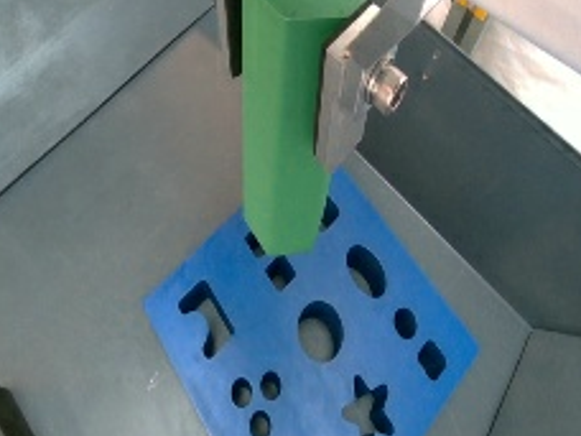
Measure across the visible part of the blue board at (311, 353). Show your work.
Real size ≈ 22.7 cm
Edges: (210, 431), (419, 272)
Apparent size = √((419 - 210)² + (431 - 272)²) = 263 px
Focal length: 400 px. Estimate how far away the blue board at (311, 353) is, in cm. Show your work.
Distance from the camera = focal length · real size / apparent size = 400 · 22.7 / 263 = 34.5 cm
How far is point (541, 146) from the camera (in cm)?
35.4
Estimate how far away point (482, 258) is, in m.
0.44
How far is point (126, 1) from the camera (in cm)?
51.6
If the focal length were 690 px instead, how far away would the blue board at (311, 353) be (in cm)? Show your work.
Distance from the camera = focal length · real size / apparent size = 690 · 22.7 / 263 = 59.6 cm
